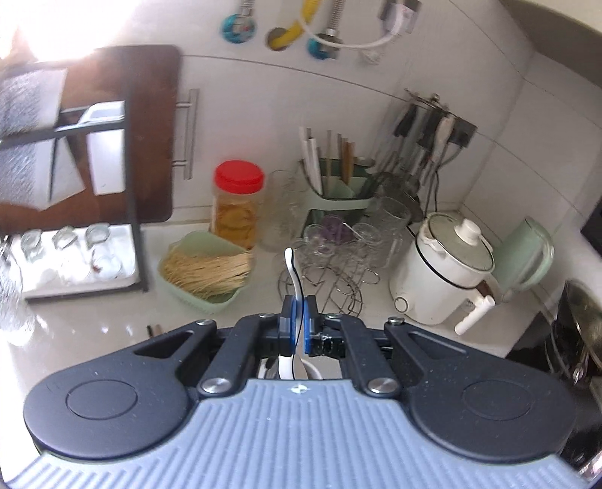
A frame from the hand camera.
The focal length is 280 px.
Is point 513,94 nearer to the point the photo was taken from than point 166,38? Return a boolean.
False

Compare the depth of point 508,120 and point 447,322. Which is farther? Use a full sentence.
Checking point 508,120 against point 447,322, the farther from the camera turns out to be point 508,120.

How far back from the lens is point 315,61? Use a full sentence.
The range from the camera to point 315,61 is 0.451 metres.

